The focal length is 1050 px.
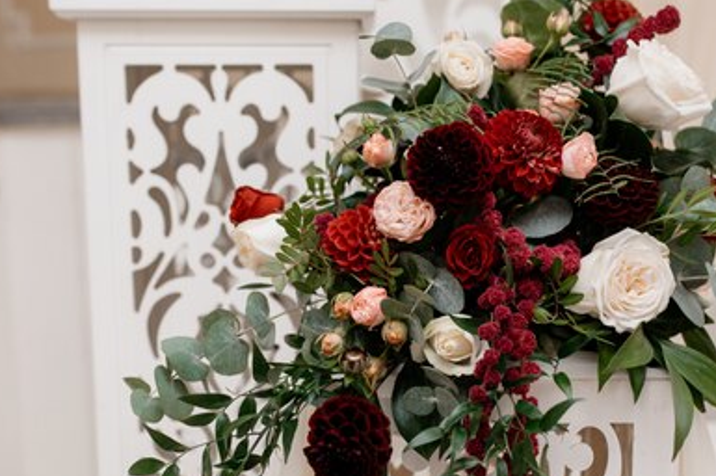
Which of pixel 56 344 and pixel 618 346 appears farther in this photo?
pixel 56 344

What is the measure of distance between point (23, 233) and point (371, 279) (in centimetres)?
182

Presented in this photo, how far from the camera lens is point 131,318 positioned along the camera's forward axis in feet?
4.23

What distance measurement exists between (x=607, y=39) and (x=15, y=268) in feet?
6.09

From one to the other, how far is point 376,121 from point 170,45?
0.36m

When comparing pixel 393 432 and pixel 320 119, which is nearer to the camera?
pixel 393 432

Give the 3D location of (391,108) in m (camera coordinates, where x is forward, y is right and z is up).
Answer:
(1.07, 0.03, 0.13)

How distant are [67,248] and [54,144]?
0.26m

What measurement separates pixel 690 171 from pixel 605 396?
219 millimetres

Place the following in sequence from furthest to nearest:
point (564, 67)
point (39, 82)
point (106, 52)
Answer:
point (39, 82), point (106, 52), point (564, 67)

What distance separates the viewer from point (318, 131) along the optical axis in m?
1.28

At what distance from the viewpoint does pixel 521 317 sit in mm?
863

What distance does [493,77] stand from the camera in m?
1.05

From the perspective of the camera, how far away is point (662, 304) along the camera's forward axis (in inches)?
34.9

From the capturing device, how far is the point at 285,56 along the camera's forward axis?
1.26m

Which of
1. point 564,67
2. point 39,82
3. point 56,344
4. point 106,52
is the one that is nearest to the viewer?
point 564,67

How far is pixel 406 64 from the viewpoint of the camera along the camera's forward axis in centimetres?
185

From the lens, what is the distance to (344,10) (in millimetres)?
1220

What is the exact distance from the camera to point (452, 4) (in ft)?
6.27

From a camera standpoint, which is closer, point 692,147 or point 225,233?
point 692,147

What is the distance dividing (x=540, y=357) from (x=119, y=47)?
664 millimetres

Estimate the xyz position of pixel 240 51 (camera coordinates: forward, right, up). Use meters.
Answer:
(1.26, -0.14, 0.22)

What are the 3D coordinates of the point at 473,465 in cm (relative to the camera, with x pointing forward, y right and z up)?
(88, 10, -19)
